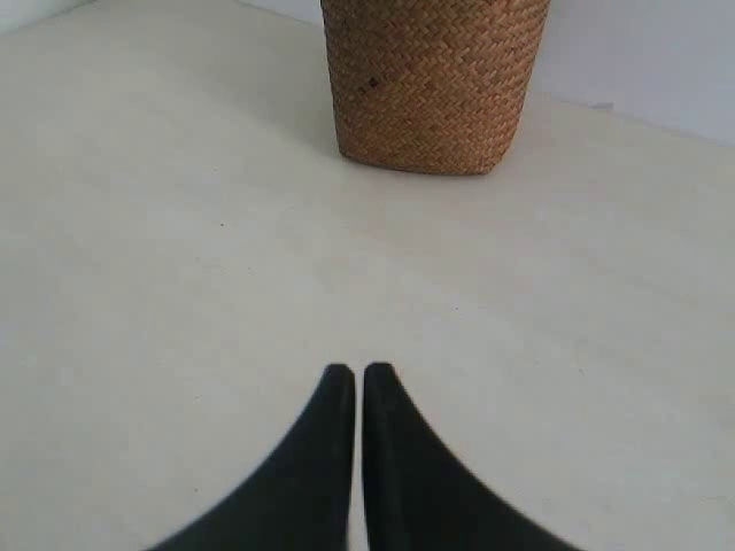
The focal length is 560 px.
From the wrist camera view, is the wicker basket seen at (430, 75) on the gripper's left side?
no

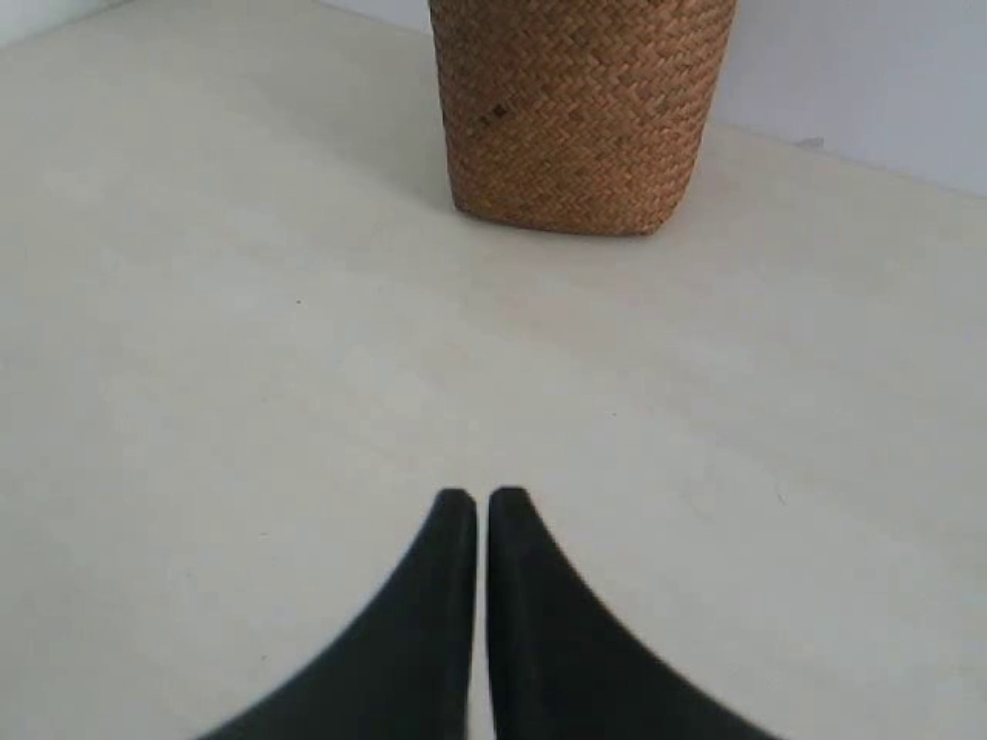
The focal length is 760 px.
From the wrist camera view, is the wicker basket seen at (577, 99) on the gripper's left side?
no

